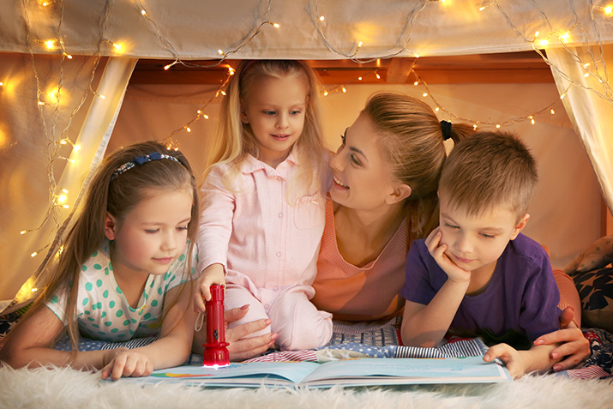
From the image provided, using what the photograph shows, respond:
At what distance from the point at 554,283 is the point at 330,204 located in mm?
619

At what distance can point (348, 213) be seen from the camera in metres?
1.63

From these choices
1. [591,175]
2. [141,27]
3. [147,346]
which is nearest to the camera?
[147,346]

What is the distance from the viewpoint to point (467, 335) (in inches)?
56.3

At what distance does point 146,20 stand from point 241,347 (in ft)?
2.65

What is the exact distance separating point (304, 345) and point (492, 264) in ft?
1.59

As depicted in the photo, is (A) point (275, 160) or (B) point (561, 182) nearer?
(A) point (275, 160)

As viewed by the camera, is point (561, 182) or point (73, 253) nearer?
point (73, 253)

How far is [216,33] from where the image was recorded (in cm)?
139

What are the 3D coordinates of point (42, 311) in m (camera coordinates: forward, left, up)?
(1.21, 0.55, -0.22)

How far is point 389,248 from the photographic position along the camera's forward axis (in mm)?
1604

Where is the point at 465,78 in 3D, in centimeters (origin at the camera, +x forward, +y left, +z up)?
(200, -55, 44)

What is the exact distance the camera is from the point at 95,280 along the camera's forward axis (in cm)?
128

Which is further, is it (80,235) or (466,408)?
(80,235)

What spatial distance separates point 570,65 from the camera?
138cm

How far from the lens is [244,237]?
1533mm

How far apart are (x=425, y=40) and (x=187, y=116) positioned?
98 cm

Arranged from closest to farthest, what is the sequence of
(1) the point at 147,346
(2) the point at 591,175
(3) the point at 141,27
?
(1) the point at 147,346 < (3) the point at 141,27 < (2) the point at 591,175

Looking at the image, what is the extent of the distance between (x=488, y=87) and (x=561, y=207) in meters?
0.50

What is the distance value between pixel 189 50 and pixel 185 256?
0.50m

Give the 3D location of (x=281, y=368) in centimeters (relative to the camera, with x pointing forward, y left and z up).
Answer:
(104, 5, -30)

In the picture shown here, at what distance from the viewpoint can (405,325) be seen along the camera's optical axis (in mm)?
1372

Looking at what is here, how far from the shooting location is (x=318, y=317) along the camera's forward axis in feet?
4.75
